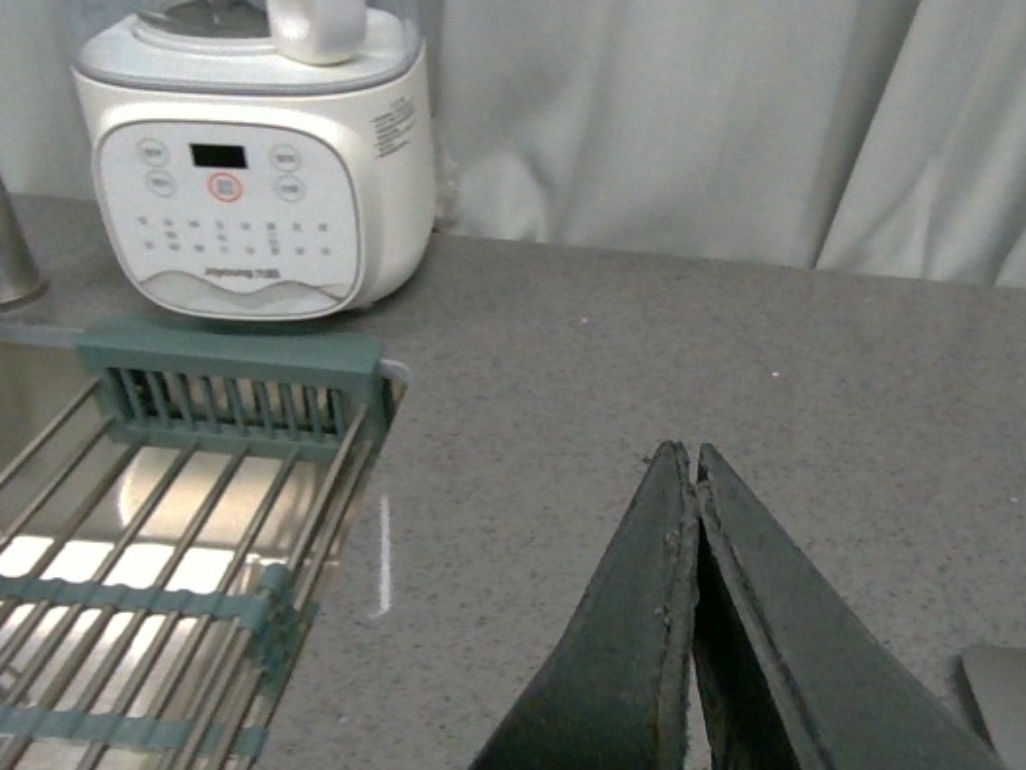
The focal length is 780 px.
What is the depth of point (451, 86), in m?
0.62
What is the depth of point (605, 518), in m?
0.42
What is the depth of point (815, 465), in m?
0.47
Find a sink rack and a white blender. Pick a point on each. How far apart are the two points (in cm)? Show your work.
Sink rack: at (98, 504), depth ≈ 47.6 cm
White blender: at (249, 47), depth ≈ 46.3 cm
Difference across the image ≈ 29.6 cm
Depth difference = 47.6 − 46.3 = 1.3 cm
Straight-line distance = √(difference across the image² + depth difference²) = √(29.6² + 1.3²) = 29.6 cm
